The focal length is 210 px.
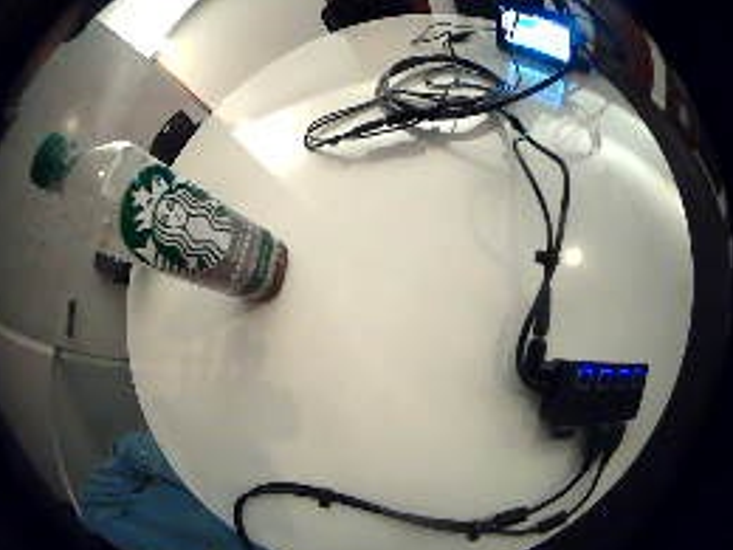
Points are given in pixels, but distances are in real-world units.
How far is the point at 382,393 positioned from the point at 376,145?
0.23 m

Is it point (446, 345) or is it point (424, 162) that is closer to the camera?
point (446, 345)

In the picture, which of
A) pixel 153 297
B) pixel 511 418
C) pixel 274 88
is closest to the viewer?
pixel 511 418

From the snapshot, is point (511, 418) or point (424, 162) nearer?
point (511, 418)

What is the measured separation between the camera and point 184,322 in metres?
0.21

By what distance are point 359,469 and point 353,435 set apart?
28 millimetres

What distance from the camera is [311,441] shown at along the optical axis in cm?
13.1

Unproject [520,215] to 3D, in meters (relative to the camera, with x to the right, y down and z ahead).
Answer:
(0.115, -0.044, 0.137)

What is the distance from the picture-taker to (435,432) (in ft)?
0.37

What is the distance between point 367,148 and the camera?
0.20 m

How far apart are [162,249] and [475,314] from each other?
0.642ft

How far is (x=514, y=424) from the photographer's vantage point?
0.10 meters

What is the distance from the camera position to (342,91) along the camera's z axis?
0.849 ft

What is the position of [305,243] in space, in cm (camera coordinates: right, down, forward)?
(-5.5, -2.9, 18.9)

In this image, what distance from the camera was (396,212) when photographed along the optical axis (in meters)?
0.17

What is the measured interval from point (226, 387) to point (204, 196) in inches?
6.94

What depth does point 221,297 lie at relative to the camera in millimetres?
201

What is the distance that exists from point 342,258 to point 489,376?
0.446 ft

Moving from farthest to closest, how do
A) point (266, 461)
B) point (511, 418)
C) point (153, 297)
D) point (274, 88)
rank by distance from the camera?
point (274, 88) → point (153, 297) → point (266, 461) → point (511, 418)

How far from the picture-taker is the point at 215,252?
0.384 ft

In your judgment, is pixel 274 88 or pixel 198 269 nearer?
pixel 198 269

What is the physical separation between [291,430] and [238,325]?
0.360 feet

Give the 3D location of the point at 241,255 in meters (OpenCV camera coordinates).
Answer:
(-0.088, -0.014, 0.135)
